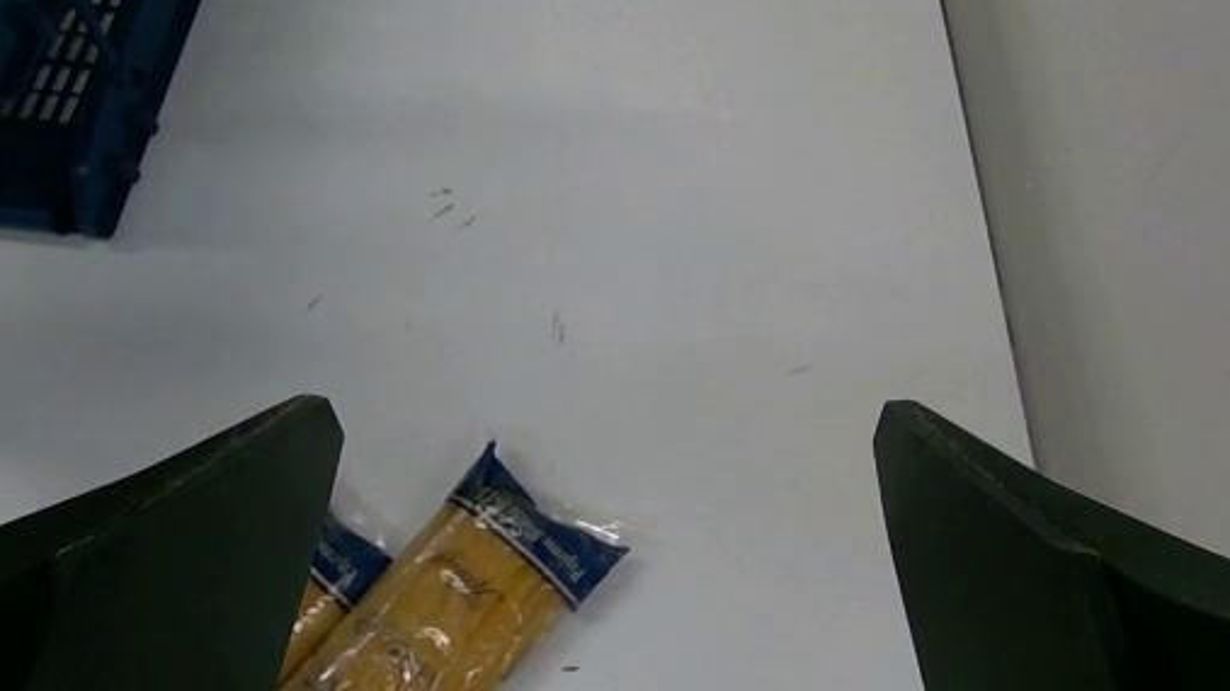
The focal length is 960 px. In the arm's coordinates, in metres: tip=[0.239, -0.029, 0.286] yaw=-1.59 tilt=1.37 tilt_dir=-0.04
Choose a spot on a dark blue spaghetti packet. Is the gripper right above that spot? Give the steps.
Dark blue spaghetti packet: at (573, 556)
Spot straight below the gripper: (561, 665)
Error right in the picture ≈ 0.002 m
Error up in the picture ≈ 0.038 m
Picture right, in the arm's axes = (cos(yaw), sin(yaw)) = (cos(-1.59), sin(-1.59)) = (-0.019, -1.000)
Picture up, in the arm's axes = (-sin(yaw), cos(yaw)) = (1.000, -0.019)
Move = error right × picture right + error up × picture up = 0.002 × (-0.019, -1.000) + 0.038 × (1.000, -0.019) = (0.038, -0.003) m
Target = tip + move = (0.239, -0.029) + (0.038, -0.003) = (0.277, -0.032) m
Distance to move = √(0.038² + (-0.003)²) = 0.038 m
Lined up (within 0.02 m)? 0.038 ≥ 0.02, so no
